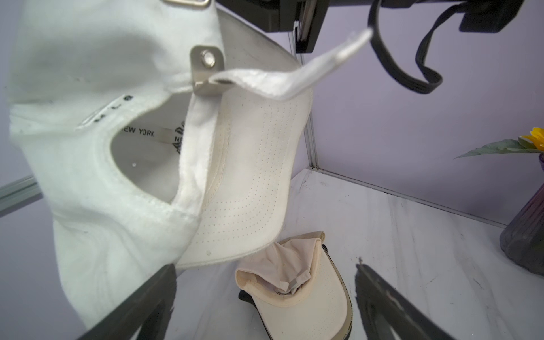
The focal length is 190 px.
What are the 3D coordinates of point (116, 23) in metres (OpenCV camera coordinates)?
(-0.077, -0.069, 0.097)

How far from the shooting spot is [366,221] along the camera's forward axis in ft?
1.866

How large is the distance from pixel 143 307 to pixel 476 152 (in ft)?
1.835

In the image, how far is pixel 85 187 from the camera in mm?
104

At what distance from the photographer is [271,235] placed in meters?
0.192

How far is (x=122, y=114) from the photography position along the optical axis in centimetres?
10.8

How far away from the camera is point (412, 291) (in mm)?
399

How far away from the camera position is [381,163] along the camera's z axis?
2.227 ft

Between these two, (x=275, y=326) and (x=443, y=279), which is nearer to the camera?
(x=275, y=326)

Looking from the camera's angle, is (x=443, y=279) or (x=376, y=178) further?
(x=376, y=178)

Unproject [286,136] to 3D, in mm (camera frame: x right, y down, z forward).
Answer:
(18, -29, 189)

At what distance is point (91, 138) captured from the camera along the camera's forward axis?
0.106 metres

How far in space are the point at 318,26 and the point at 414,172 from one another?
0.668 m

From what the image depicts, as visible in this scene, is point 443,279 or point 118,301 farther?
point 443,279

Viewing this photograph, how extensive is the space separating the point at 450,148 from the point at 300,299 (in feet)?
1.761

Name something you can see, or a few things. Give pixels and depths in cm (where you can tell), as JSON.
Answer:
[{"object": "beige cap", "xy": [294, 283], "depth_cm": 39.9}, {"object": "metal buckle", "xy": [205, 69]}, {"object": "sunflower vase", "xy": [527, 235]}, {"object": "white strap", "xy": [294, 75]}]

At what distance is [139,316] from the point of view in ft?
0.220

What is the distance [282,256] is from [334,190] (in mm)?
353
